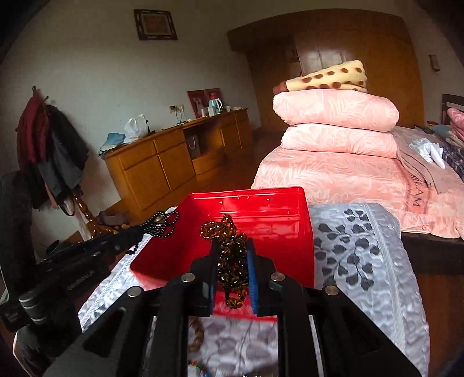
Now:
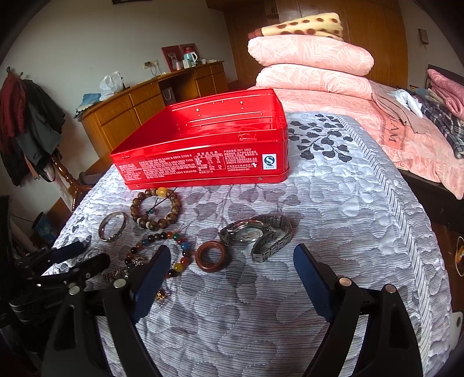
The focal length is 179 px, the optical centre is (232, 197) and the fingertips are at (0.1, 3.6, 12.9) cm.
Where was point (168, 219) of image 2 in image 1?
[191, 347]
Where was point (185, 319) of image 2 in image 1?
out of view
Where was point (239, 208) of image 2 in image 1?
[256, 348]
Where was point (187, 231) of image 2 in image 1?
[208, 362]
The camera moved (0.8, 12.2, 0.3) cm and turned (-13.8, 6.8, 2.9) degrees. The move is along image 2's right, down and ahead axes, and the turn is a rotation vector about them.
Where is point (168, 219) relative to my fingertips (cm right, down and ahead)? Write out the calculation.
Same point in image 1: (191, 347)
Lens distortion: too large to triangulate
Estimated depth ≈ 18.4 cm
Right of the camera ≈ -6.9 cm
Down from the camera ≈ 2.4 cm
Offset = (right, down, depth) - fingertips = (-6.9, 2.4, 18.4) - (0.1, 3.6, 12.9) = (-7.0, -1.2, 5.5) cm
Between the fingers? no
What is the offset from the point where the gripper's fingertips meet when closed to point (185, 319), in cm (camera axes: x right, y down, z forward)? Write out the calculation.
Same point in image 1: out of view, so can't triangulate
Estimated depth ≈ 11.3 cm
Right of the camera ≈ -3.7 cm
Down from the camera ≈ 9.5 cm
Offset = (right, down, depth) - fingertips = (-3.7, 9.5, 11.3) - (0.1, 3.6, 12.9) = (-3.8, 5.9, -1.6) cm
Between the fingers? no
